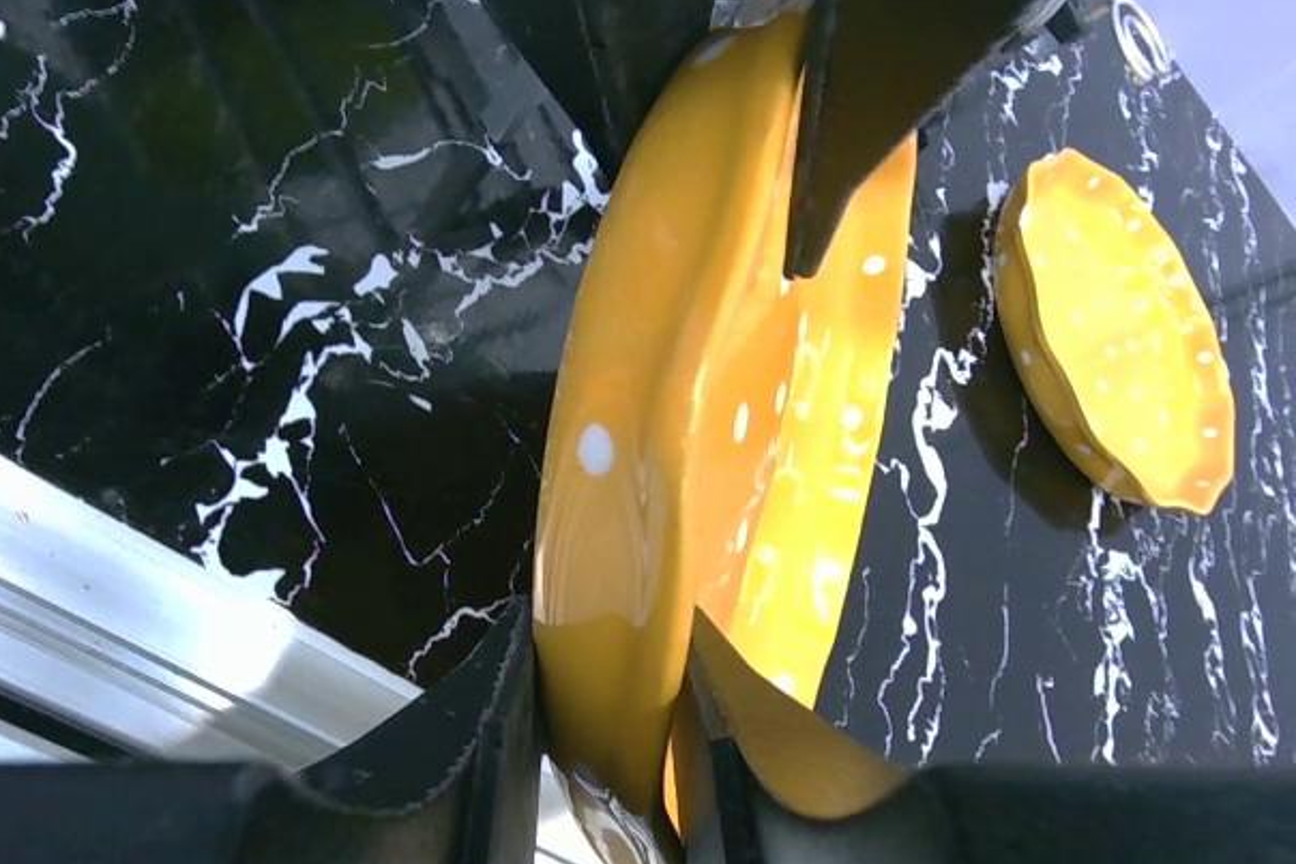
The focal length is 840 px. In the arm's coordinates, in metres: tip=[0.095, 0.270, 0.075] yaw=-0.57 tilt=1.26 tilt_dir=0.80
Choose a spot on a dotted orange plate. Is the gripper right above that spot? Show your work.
Dotted orange plate: pixel (1108, 324)
Spot straight below the gripper: (465, 674)
Offset right in the picture: about 0.341 m
Offset up in the picture: about 0.202 m
Picture right, in the arm's axes = (cos(yaw), sin(yaw)) = (cos(-0.57), sin(-0.57)) = (0.842, -0.540)
Picture up, in the arm's axes = (-sin(yaw), cos(yaw)) = (0.540, 0.842)
Move = offset right * picture right + offset up * picture up = 0.341 * (0.842, -0.540) + 0.202 * (0.540, 0.842) = (0.396, -0.014) m
New position = tip + move = (0.095, 0.270) + (0.396, -0.014) = (0.491, 0.256) m
Length of the move = sqrt(0.396^2 + (-0.014)^2) = 0.396 m
Lined up (within 0.02 m)? 0.396 >= 0.02, so no
